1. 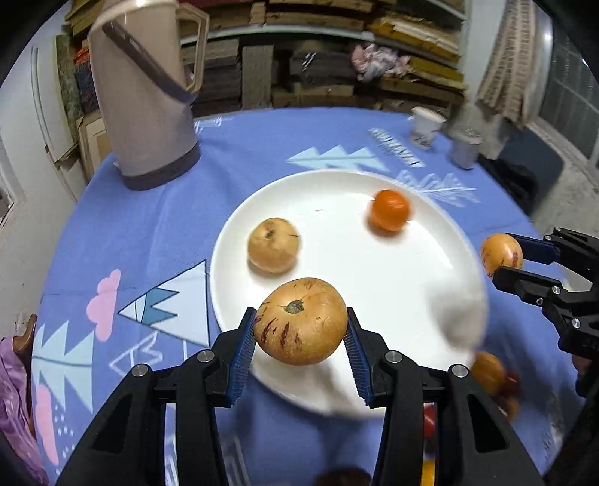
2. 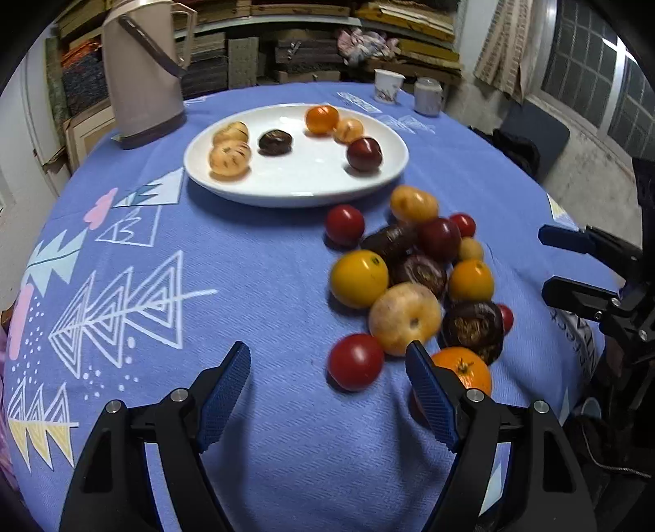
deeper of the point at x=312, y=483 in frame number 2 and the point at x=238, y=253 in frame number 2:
The point at x=238, y=253 in frame number 2
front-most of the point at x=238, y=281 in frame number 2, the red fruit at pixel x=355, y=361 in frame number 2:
The red fruit at pixel x=355, y=361 in frame number 2
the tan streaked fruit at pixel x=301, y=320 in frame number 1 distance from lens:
0.097 m
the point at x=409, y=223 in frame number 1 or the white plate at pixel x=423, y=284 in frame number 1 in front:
The white plate at pixel x=423, y=284 in frame number 1
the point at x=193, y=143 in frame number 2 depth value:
0.238 m
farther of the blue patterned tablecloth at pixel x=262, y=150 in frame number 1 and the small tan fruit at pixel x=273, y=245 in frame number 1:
The blue patterned tablecloth
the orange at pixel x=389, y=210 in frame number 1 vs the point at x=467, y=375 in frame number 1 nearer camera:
The point at x=467, y=375 in frame number 1
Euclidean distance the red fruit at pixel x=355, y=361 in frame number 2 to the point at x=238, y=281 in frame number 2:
0.102 m
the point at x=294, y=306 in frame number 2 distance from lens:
0.167 m
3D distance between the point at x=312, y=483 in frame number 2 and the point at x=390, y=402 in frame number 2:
0.065 m
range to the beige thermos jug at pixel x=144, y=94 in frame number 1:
0.197 m
